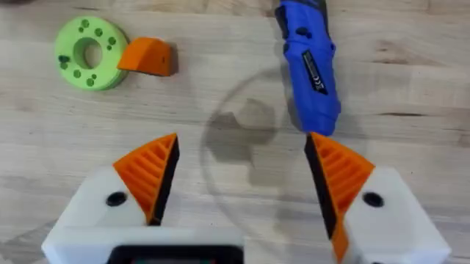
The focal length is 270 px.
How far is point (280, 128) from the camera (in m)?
0.334
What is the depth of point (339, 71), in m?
0.320
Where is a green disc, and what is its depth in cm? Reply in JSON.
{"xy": [87, 30], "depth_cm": 31.9}
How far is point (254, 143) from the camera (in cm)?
33.9
